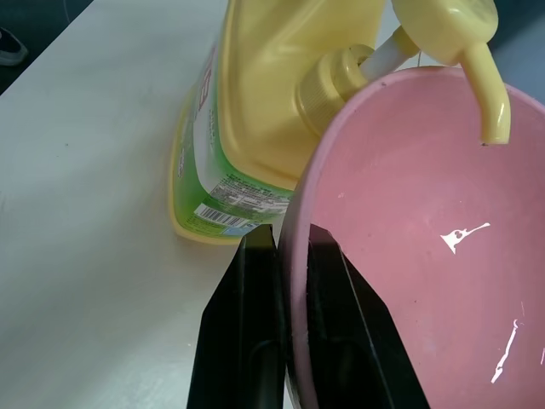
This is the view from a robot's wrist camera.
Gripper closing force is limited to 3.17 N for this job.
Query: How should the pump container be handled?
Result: Hold it by its body and avoid pressing down on the pump head.
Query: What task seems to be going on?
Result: Gripping a bowl by its rim
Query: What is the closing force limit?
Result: 3.17 N
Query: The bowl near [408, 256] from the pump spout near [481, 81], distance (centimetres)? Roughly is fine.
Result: 8 centimetres
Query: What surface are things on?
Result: They are on a plain, whitish tabletop.
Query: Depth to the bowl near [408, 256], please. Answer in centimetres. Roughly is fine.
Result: 14 centimetres
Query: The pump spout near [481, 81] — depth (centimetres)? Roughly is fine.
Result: 8 centimetres
